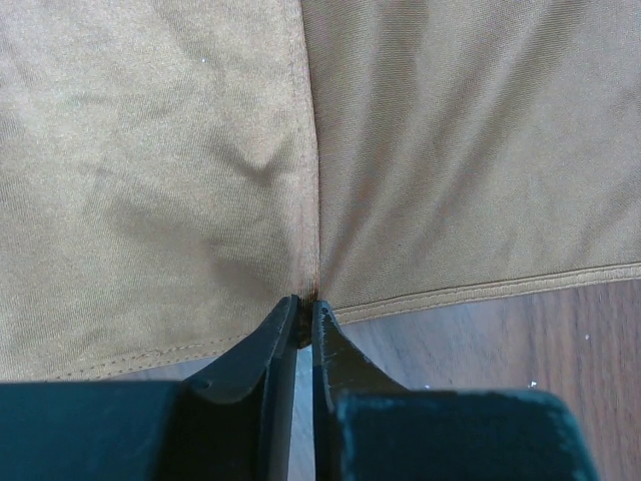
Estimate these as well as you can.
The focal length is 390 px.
(1) Would you say point <594, 285> is behind point <159, 26>, depth-wise, from the camera's view? Yes or no?
Solution: Yes
(2) Which of the two, point <343, 59> or point <394, 370>, is further from the camera?
Solution: point <394, 370>
(3) From where the camera is, is point <587, 426> the more distant one compared to point <569, 26>? Yes or no?
Solution: Yes
(4) Find the distance between point <169, 268> and the camera. Answer in inches. Leave out the unit.
Solution: 6.1
(5) What's the length of the vector from point <587, 426> to point <169, 268>, in inches? Leave out the unit.
Solution: 7.8
(6) Measure the straight-line distance from point <594, 285> to point <569, 26>. Answer in inches. Leave out the unit.
Solution: 4.1
